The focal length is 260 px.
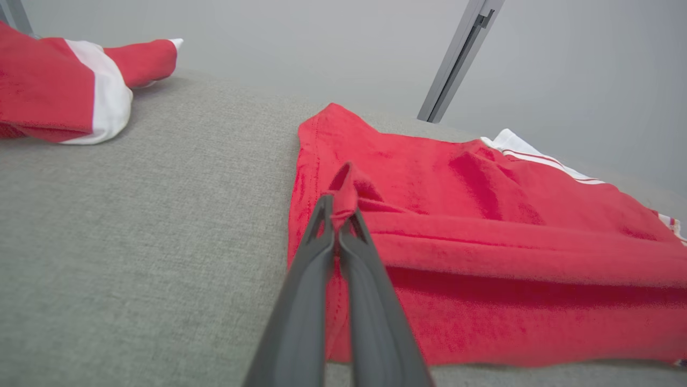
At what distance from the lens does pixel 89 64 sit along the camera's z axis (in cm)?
21.0

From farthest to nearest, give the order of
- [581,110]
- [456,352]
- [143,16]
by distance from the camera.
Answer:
[581,110] → [143,16] → [456,352]

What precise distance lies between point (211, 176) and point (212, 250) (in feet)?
0.208

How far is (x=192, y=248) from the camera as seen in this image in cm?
14.8

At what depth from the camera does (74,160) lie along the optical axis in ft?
0.578

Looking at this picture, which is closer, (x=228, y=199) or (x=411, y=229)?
(x=411, y=229)

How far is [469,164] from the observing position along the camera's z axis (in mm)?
244

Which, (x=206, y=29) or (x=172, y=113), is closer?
(x=172, y=113)

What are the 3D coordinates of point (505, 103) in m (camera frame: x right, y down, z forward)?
(0.396, -0.203, 0.638)

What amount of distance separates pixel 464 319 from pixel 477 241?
43mm

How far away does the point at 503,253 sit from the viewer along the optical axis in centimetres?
13.2

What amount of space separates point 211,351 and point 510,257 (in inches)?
5.90

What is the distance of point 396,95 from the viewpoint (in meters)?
0.634

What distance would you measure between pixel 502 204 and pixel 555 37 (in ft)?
1.859

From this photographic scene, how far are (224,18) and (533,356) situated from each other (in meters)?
0.700

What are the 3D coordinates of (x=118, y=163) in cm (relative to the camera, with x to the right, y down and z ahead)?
(-16.0, -1.6, 18.2)

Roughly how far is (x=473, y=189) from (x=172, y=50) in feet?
1.080

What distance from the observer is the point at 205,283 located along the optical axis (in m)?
0.136

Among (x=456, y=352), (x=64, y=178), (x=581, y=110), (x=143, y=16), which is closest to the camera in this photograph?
(x=456, y=352)

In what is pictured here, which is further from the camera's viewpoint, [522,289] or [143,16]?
[143,16]

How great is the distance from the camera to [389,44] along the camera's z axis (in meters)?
0.565

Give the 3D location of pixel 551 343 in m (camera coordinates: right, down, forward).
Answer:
(0.114, 0.086, 0.139)

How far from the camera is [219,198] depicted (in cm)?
17.8
